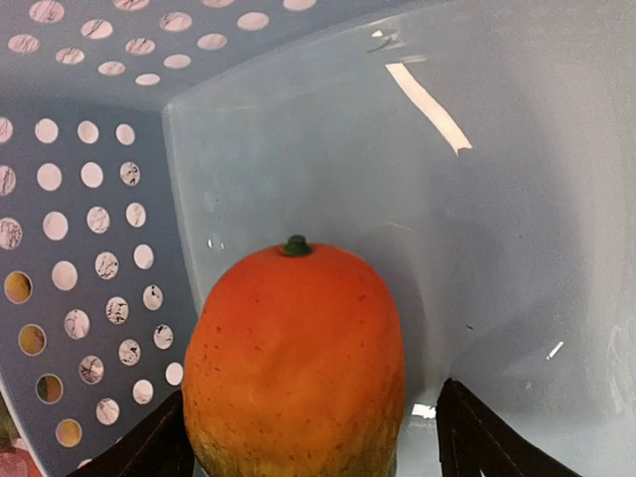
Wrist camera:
Which sits further from the lens, point (135, 127) or the green-orange mango at pixel (298, 358)? Point (135, 127).
Which sits further from the lens, point (333, 393) or point (439, 113)? Point (439, 113).
Which sits further from the lens, point (187, 237) or point (286, 384)? Point (187, 237).
Checking: how far is point (475, 25) from my camera right now? 3.1 inches.
